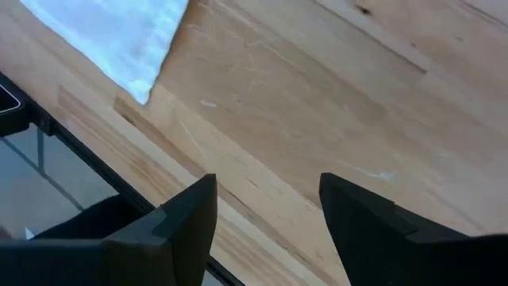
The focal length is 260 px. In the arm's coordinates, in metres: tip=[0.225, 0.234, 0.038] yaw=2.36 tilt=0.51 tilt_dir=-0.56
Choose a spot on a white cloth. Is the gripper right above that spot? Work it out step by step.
White cloth: pixel (121, 31)
Spot straight below the gripper: (307, 147)
Error right in the picture ≈ -0.126 m
Error up in the picture ≈ 0.054 m
Picture right, in the arm's axes = (cos(yaw), sin(yaw)) = (cos(2.36), sin(2.36)) = (-0.710, 0.704)
Picture up, in the arm's axes = (-sin(yaw), cos(yaw)) = (-0.704, -0.710)
Move = error right × picture right + error up × picture up = -0.126 × (-0.710, 0.704) + 0.054 × (-0.704, -0.710) = (0.051, -0.127) m
Target = tip + move = (0.225, 0.234) + (0.051, -0.127) = (0.276, 0.107) m
Length of the move = √(0.051² + (-0.127)²) = 0.137 m
Lined up (within 0.02 m)? 0.137 ≥ 0.02, so no
